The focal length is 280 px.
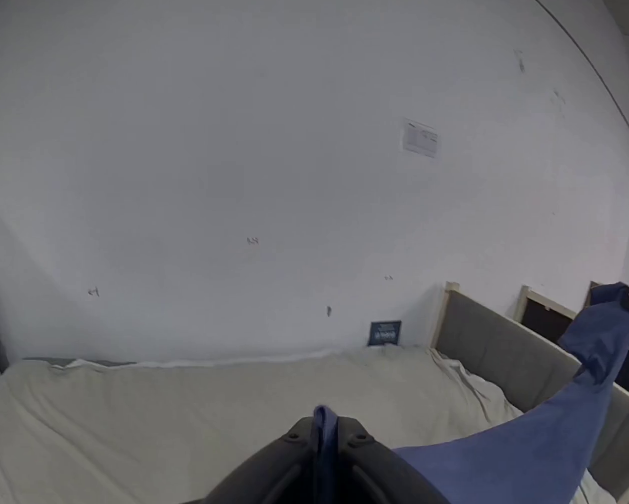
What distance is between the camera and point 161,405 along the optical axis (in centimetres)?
70.2

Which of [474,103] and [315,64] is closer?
[315,64]

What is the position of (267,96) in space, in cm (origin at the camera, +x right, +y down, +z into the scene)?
(-17.5, -57.2, 94.9)

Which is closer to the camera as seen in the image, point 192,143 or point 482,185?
point 192,143

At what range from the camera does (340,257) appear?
45.81 inches

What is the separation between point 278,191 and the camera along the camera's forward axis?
103.7 cm

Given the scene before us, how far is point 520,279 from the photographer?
1.587 m

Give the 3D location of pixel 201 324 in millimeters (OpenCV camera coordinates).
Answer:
(-450, 273, 1039)

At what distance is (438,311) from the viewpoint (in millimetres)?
1341

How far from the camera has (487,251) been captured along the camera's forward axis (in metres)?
1.424

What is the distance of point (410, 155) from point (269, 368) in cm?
105.7

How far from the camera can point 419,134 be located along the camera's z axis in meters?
1.153

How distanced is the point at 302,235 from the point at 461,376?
2.798ft

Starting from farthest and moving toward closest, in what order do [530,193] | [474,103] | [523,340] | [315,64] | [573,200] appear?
[573,200], [530,193], [474,103], [315,64], [523,340]

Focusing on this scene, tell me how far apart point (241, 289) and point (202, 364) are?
1.069ft

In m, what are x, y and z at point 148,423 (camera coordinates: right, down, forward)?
(-0.488, 0.460, 0.616)

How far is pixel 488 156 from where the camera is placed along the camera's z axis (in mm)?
1296

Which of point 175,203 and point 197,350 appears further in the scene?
point 197,350

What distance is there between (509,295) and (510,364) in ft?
3.063

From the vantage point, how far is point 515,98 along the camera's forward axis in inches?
50.51

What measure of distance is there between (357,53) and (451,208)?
2.731 feet

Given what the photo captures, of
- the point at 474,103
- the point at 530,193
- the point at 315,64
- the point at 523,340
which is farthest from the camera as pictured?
the point at 530,193

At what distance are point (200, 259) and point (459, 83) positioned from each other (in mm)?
1431
